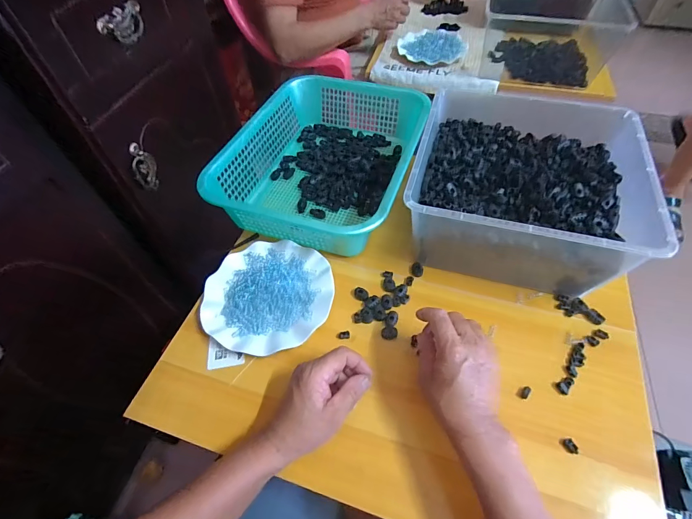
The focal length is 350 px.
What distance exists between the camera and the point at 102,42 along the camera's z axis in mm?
503

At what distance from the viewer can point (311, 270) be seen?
528mm

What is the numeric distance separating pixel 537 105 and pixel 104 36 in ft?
2.176

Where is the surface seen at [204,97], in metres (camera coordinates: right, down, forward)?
(-0.300, -0.343, 0.749)

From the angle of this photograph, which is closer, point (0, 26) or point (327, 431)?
point (327, 431)

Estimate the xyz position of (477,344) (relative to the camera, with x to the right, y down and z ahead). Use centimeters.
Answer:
(13.6, 8.8, 36.4)

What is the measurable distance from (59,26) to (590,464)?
0.811m

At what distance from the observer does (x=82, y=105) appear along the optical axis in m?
0.494

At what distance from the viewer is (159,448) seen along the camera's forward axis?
0.854 metres

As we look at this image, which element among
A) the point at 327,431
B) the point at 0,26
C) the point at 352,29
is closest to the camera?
the point at 327,431

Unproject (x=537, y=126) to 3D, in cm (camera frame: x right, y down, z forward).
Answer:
(31.8, -22.1, 58.5)

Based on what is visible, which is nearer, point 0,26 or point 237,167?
point 0,26

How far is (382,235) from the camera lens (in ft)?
1.932

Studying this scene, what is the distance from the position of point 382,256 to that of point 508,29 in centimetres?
82.9

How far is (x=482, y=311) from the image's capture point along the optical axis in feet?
1.659

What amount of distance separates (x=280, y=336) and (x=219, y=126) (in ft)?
1.881

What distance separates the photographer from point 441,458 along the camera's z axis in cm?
39.1

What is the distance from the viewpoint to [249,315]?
49.3 cm

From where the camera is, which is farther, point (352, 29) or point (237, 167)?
point (352, 29)

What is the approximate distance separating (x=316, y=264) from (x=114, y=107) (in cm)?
39.1

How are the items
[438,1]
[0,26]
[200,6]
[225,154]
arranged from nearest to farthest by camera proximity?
[0,26] → [225,154] → [200,6] → [438,1]

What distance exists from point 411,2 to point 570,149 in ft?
2.859

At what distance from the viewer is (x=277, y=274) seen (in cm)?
52.6
